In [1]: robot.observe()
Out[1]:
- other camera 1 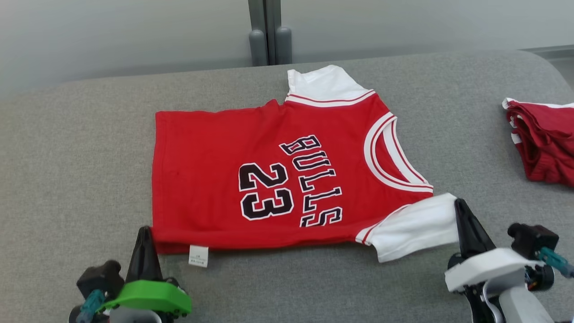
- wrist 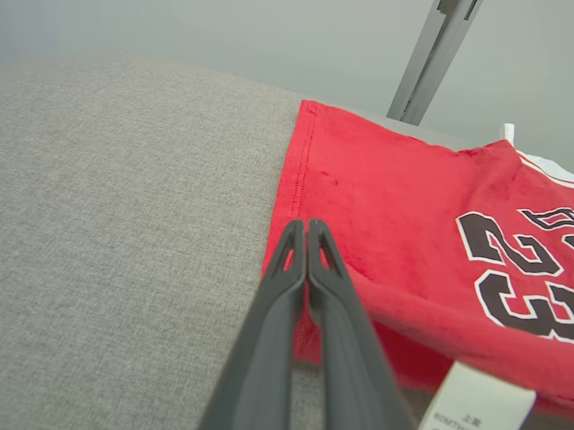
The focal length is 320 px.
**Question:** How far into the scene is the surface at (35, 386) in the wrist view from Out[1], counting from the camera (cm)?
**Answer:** 12.6

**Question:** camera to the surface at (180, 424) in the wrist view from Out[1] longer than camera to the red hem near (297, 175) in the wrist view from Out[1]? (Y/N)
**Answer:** N

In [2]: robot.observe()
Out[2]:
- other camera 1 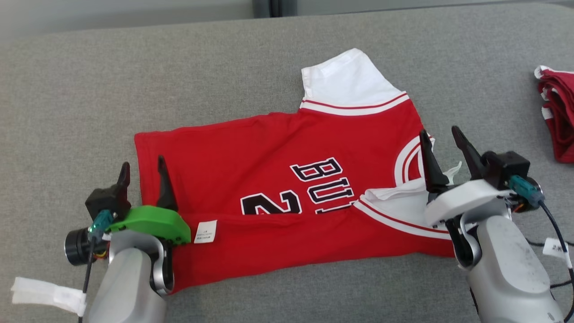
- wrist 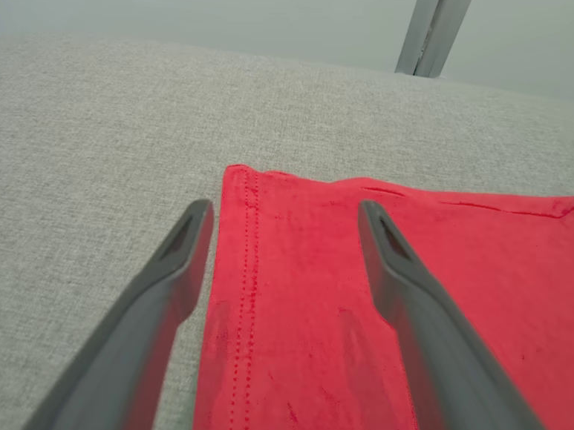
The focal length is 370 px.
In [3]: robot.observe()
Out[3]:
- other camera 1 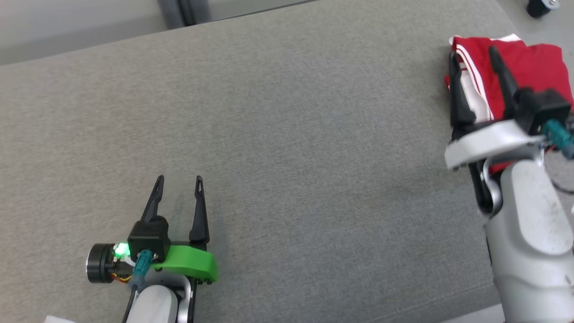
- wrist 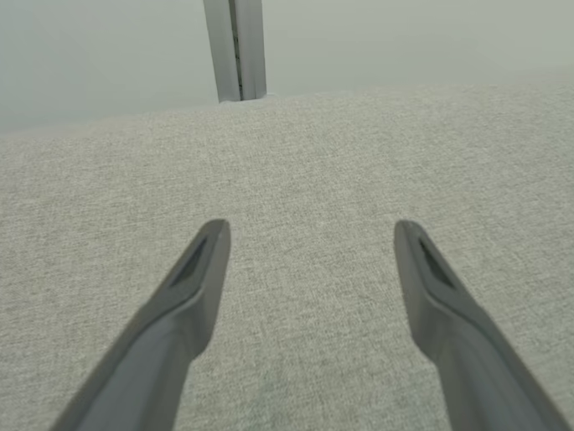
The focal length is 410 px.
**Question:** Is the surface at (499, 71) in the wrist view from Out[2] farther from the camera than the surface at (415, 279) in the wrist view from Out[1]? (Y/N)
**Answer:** Y

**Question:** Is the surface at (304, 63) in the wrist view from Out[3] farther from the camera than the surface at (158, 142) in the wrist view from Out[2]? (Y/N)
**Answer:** Y

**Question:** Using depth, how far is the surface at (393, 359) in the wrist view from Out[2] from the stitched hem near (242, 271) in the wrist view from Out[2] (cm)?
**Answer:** 6.6

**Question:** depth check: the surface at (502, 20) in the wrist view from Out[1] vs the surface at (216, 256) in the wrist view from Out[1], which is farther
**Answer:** surface at (502, 20) in the wrist view from Out[1]

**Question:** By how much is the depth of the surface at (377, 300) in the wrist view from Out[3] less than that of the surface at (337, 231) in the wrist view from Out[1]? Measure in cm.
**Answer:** 3.9

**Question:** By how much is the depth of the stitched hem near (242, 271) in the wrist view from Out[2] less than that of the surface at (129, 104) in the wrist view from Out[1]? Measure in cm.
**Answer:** 13.0

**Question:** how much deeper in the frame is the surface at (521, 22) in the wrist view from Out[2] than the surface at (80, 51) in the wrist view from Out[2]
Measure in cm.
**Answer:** 23.0

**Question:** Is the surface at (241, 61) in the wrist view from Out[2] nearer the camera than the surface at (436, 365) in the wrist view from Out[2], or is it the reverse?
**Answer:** surface at (436, 365) in the wrist view from Out[2]

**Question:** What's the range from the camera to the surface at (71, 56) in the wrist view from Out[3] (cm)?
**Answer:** 52.5

